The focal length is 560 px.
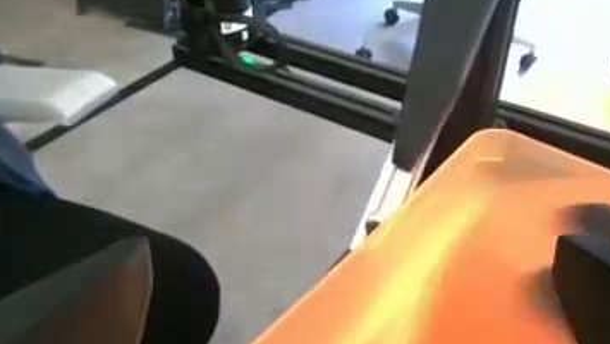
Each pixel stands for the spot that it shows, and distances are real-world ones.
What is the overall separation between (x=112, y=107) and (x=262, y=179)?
2.362 feet

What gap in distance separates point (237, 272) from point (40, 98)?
91.2cm

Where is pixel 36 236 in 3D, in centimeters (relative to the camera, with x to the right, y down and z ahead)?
(-29.0, 7.0, 60.4)

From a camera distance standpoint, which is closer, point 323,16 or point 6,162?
point 6,162

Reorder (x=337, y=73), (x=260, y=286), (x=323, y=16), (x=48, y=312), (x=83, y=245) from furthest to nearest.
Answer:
(x=323, y=16) → (x=260, y=286) → (x=83, y=245) → (x=337, y=73) → (x=48, y=312)

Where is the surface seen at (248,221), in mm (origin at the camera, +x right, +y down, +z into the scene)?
(-154, 134, 1535)

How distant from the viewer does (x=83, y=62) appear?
2.29 m

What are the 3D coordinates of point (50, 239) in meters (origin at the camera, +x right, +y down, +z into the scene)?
(-0.274, 0.073, 0.601)

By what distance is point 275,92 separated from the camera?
1.547 feet

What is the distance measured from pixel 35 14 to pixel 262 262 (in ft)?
6.66

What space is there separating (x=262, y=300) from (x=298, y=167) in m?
0.49

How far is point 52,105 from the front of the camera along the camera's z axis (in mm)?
555

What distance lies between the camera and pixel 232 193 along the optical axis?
1.62 m

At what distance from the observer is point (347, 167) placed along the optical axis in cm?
169.5

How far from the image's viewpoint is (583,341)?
0.10 metres

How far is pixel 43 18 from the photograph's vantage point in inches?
104.75

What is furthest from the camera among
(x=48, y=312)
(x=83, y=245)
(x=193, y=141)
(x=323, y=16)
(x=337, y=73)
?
(x=323, y=16)

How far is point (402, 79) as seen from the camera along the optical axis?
437 millimetres

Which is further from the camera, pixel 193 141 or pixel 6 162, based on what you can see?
pixel 193 141

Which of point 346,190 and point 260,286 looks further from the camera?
point 346,190

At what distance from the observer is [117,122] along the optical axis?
193.9 centimetres

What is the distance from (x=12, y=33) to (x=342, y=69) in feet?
8.45

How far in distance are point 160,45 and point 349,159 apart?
112.8 centimetres
